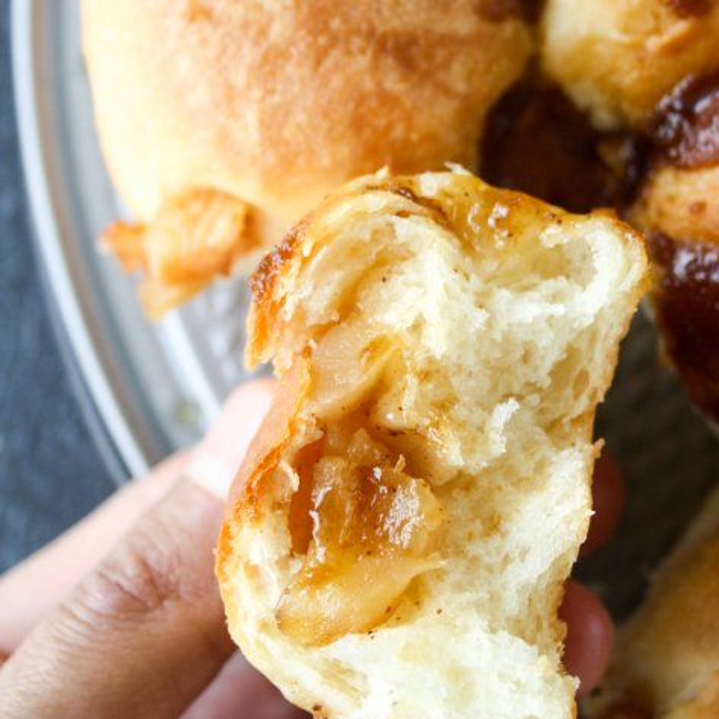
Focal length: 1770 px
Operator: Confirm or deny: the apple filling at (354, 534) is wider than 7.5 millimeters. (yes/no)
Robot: yes
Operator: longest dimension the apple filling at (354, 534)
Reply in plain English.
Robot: That's around 26 millimeters.
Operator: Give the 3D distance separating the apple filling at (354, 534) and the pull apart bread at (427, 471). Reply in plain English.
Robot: Close to 13 millimeters.
